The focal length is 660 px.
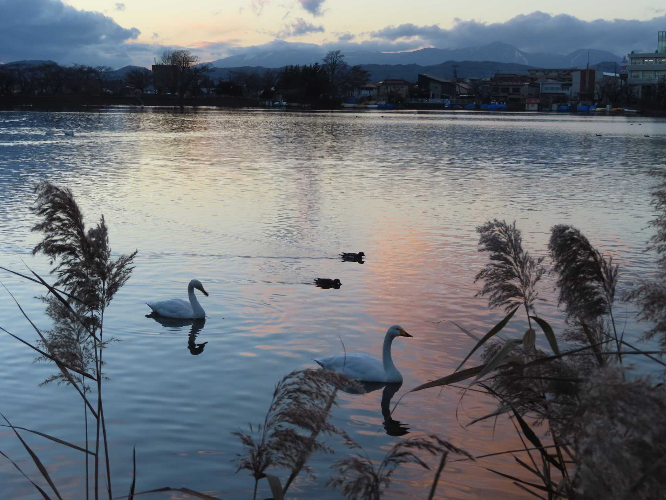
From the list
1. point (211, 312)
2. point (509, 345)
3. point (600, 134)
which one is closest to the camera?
point (509, 345)

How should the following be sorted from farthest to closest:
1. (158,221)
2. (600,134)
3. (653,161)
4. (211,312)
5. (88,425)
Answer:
(600,134)
(653,161)
(158,221)
(211,312)
(88,425)

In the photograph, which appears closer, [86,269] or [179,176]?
[86,269]

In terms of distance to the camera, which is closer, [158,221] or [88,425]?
[88,425]

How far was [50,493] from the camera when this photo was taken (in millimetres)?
4318

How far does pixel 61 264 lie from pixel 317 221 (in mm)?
11009

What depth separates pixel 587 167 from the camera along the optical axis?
24634 millimetres

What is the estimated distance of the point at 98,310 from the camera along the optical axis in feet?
9.42

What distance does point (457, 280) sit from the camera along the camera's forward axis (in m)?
9.62

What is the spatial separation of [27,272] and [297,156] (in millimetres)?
18707

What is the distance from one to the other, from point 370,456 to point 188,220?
980cm

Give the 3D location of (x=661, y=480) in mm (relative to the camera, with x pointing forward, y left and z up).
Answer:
(1182, -593, -415)

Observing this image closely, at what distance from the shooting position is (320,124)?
179ft

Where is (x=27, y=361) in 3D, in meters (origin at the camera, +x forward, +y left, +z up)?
(6.49, 3.03, -1.11)

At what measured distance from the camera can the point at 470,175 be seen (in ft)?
72.4

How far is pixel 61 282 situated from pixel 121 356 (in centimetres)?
413

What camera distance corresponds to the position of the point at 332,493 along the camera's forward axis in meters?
4.40

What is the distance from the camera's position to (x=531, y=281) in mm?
2914

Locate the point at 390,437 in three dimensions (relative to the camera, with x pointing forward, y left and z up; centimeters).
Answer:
(519, -46, -148)

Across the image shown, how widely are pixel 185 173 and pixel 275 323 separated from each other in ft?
48.2

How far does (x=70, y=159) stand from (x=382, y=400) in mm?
21954

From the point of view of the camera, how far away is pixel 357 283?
31.6 ft

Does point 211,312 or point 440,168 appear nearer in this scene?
point 211,312
